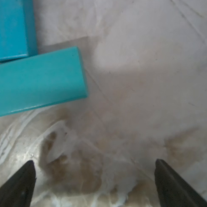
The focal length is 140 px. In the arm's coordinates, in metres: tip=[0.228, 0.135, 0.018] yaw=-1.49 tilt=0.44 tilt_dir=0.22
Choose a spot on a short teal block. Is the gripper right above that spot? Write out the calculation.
Short teal block: pixel (31, 82)
Spot straight below the gripper: (97, 163)
Gap right in the image: about -0.038 m
Gap up in the image: about 0.053 m
Image right, in the arm's axes = (cos(yaw), sin(yaw)) = (cos(-1.49), sin(-1.49)) = (0.081, -0.997)
Image up, in the arm's axes = (-sin(yaw), cos(yaw)) = (0.997, 0.081)
Move = gap right * image right + gap up * image up = -0.038 * (0.081, -0.997) + 0.053 * (0.997, 0.081) = (0.050, 0.042) m
Goal = tip + move = (0.228, 0.135) + (0.050, 0.042) = (0.278, 0.177) m
Length of the move = sqrt(0.050^2 + 0.042^2) = 0.065 m
Lined up (within 0.02 m)? 0.065 >= 0.02, so no
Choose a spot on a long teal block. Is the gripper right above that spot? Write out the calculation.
Long teal block: pixel (3, 8)
Spot straight below the gripper: (97, 163)
Gap right in the image: about -0.054 m
Gap up in the image: about 0.094 m
Image right, in the arm's axes = (cos(yaw), sin(yaw)) = (cos(-1.49), sin(-1.49)) = (0.081, -0.997)
Image up, in the arm's axes = (-sin(yaw), cos(yaw)) = (0.997, 0.081)
Move = gap right * image right + gap up * image up = -0.054 * (0.081, -0.997) + 0.094 * (0.997, 0.081) = (0.089, 0.061) m
Goal = tip + move = (0.228, 0.135) + (0.089, 0.061) = (0.317, 0.196) m
Length of the move = sqrt(0.089^2 + 0.061^2) = 0.108 m
Lined up (within 0.02 m)? 0.108 >= 0.02, so no
